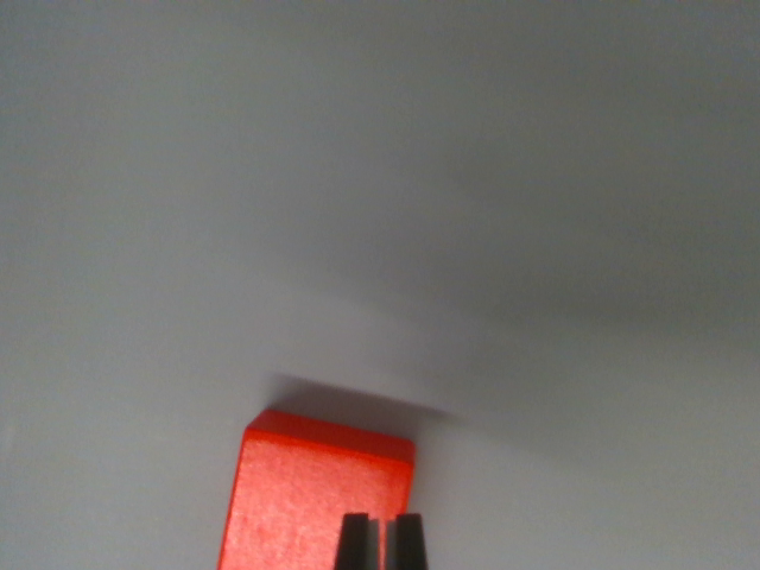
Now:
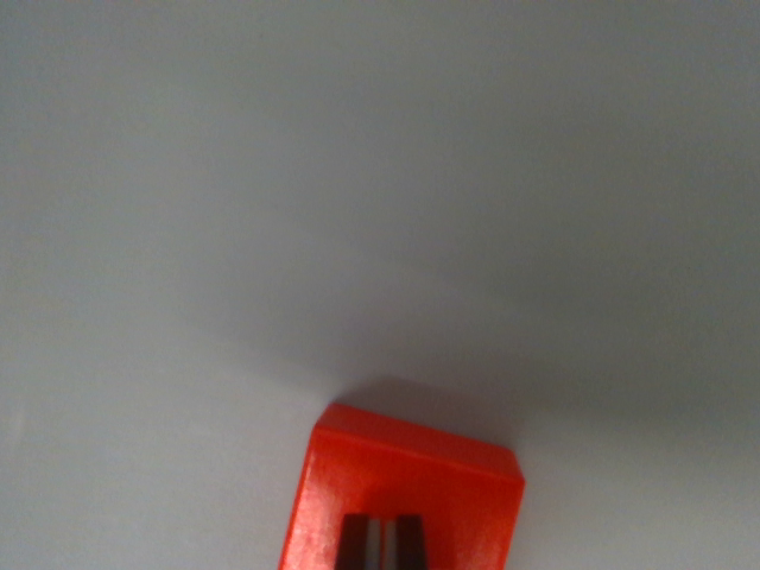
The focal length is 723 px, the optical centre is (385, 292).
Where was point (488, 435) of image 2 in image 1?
[394, 430]
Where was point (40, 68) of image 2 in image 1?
[17, 142]
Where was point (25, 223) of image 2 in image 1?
[8, 269]
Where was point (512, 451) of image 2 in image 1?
[414, 443]
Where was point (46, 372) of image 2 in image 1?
[29, 391]
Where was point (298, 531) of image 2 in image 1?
[236, 513]
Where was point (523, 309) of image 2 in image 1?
[418, 327]
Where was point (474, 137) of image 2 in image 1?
[373, 189]
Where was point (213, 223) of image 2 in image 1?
[163, 265]
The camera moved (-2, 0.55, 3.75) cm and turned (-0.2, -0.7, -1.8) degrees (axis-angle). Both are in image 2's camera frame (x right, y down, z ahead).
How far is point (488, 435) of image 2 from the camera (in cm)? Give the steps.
Match in image 1: (394, 430)
Lens distortion: small
With the camera's turn undone = (394, 430) rotated by (0.2, 0.7, 1.8) degrees = (399, 428)
Disparity in x = 399 - 488 = -89 px
Pixels from centre = 399 - 385 = 14 px
Depth = (focal length * move right - pixels from centre * move ahead) / disparity = (723 * (-2) - 14 * 3.75) / (-89) = (-1446 - 52.5) / (-89) = -1498.5 / (-89) = 16.8 cm
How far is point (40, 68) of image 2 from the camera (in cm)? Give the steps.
Match in image 1: (17, 142)
Lens distortion: small
With the camera's turn undone = (17, 142) rotated by (0.2, 0.7, 1.8) degrees = (33, 129)
Disparity in y = 129 - 68 = 61 px
Pixels from centre = 129 - 292 = -163 px
Depth = (focal length * move down - pixels from centre * move ahead) / disparity = (723 * 0.55 - (-163) * 3.75) / 61 = (397.65 - (-611.25)) / 61 = 1008.9 / 61 = 16.5 cm
